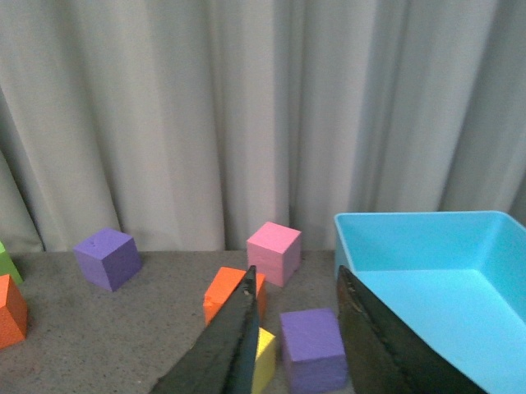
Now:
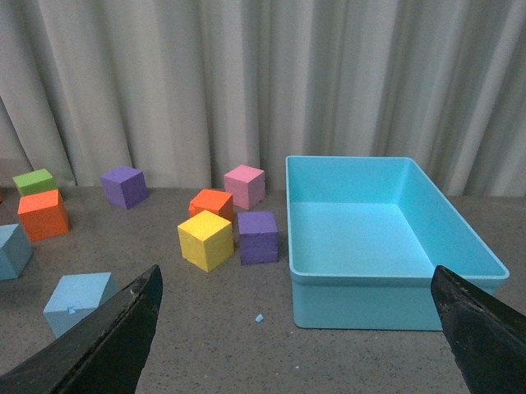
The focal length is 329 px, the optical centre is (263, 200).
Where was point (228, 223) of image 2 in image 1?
[271, 338]
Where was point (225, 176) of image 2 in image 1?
[248, 241]
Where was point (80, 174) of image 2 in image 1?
[49, 235]
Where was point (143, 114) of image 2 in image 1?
[133, 158]
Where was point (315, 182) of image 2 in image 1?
[370, 245]
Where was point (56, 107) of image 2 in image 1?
[12, 151]
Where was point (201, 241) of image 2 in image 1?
hidden
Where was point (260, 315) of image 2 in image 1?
out of view
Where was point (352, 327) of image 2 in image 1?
out of view
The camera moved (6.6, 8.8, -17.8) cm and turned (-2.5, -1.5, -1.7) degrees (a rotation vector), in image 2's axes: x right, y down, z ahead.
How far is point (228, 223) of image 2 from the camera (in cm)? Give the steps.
In image 1: (271, 338)
Lens distortion: small
Corrected for the turn = (271, 338) rotated by (2.5, 1.5, 1.7) degrees = (276, 322)
Shift in y = 322 - 223 = 99 px
Pixels from centre = 322 - 200 = 122 px
Depth = (focal length * move down - pixels from centre * move ahead) / shift = (329 * 8.8 - 122 * (-17.8)) / 99 = (2895.2 - (-2171.6)) / 99 = 5066.8 / 99 = 51.2 cm
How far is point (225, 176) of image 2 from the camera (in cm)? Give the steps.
In image 1: (248, 241)
Lens distortion: small
Corrected for the turn = (248, 241) rotated by (2.5, 1.5, 1.7) degrees = (256, 226)
Shift in y = 226 - 176 = 50 px
Pixels from centre = 226 - 200 = 26 px
Depth = (focal length * move down - pixels from centre * move ahead) / shift = (329 * 8.8 - 26 * (-17.8)) / 50 = (2895.2 - (-462.8)) / 50 = 3358 / 50 = 67.2 cm
